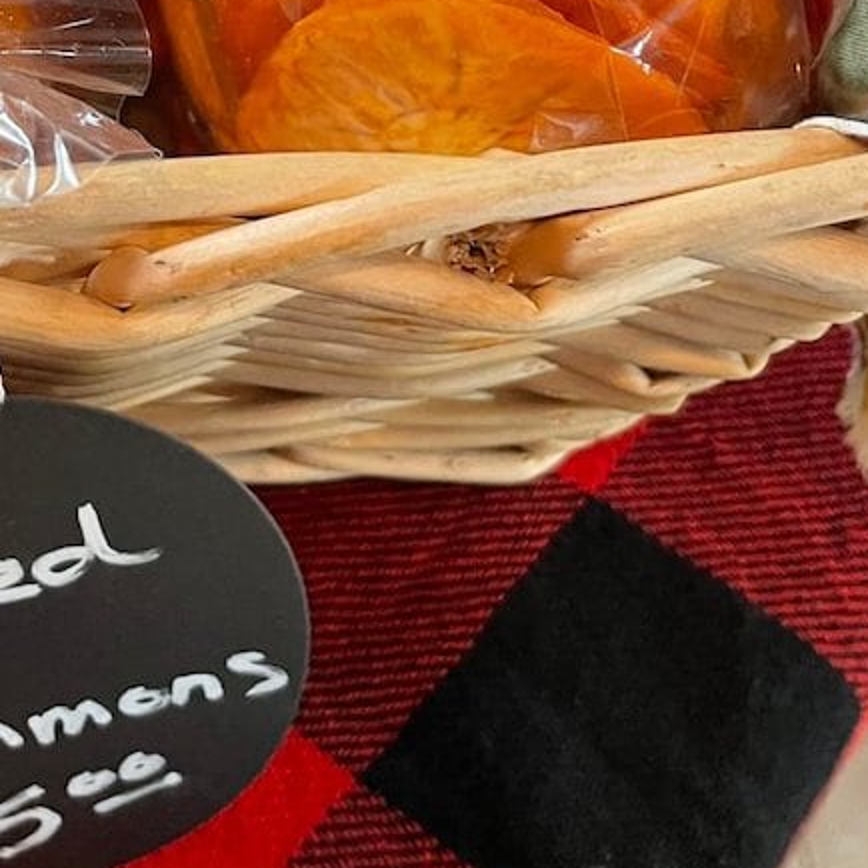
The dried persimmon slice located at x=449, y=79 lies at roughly 33.4 cm from the camera.
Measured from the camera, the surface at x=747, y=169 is 30.7 cm away.
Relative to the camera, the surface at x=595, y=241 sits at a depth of 30.0 cm.
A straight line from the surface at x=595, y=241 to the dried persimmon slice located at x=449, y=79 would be 4.1 cm long.
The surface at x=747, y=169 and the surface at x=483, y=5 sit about 4.2 cm from each other.
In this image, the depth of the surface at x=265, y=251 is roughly 29.3 cm.
